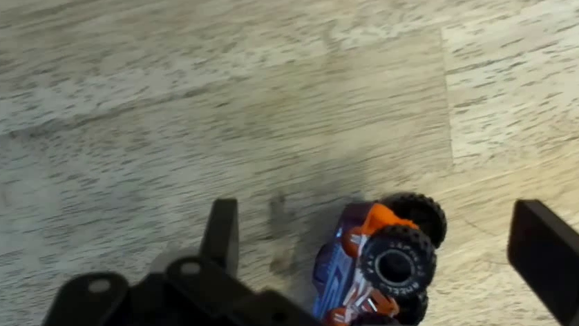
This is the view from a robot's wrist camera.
Query: Tell me the distance from the viewpoint to the point at 90,289. Measure in mm. Return JSON.
Result: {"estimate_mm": 104}
Query: What's the camera depth reading for the point at 573,142, in mm? Return JSON.
Result: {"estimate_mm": 237}
Query: How far is the point at 279,228 located from the point at 415,88, in mm? Return JSON.
Result: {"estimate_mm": 85}
Query: How far apart are the point at 90,289 and the point at 573,142 in real space, point to point, in mm? Return JSON.
Result: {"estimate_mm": 221}
Query: Looking at this photo, what's the depth of the point at 415,88, in mm? Return JSON.
Result: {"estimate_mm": 214}
